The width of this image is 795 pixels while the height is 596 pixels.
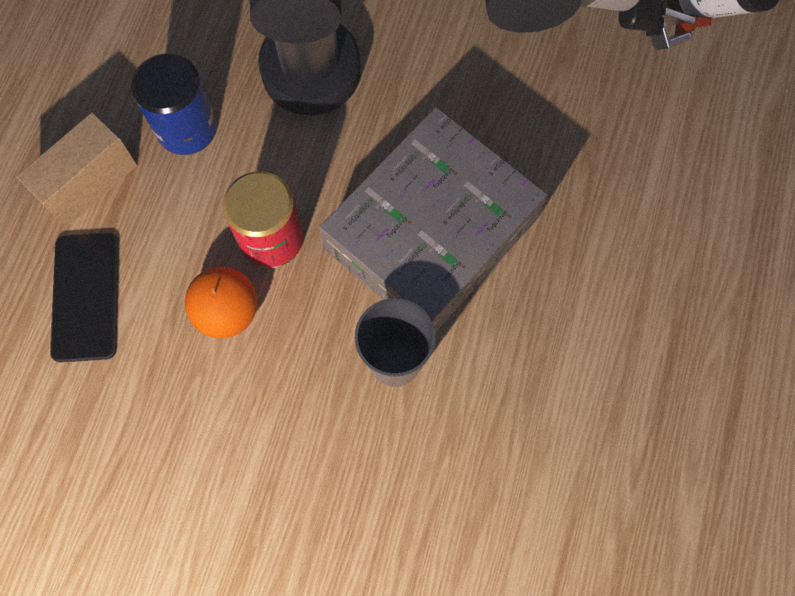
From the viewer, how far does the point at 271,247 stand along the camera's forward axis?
3.242 feet

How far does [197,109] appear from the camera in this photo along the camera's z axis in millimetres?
1023

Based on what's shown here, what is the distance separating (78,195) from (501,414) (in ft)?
1.748

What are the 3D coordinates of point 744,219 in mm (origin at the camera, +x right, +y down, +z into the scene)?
(403, -91, 1072)

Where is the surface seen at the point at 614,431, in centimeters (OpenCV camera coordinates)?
(23.5, 14.5, 100.2)

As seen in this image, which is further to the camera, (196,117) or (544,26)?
(196,117)

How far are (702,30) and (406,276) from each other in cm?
51.0

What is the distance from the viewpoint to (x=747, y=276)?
1052mm

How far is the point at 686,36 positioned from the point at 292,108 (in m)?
0.450

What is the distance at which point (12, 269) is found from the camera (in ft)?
3.467

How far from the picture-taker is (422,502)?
0.981 m

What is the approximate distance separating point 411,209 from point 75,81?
1.505 ft

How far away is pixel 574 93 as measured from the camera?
1120 millimetres

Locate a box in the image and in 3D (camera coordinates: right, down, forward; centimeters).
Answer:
(432, 218), at (3.8, -8.6, 99.5)

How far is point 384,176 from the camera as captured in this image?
1.009 metres

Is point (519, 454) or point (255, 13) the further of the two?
point (519, 454)

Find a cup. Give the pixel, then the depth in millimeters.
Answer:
(395,340), 1027 millimeters

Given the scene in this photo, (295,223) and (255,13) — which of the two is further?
(295,223)

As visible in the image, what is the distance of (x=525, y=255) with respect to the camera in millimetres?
1060
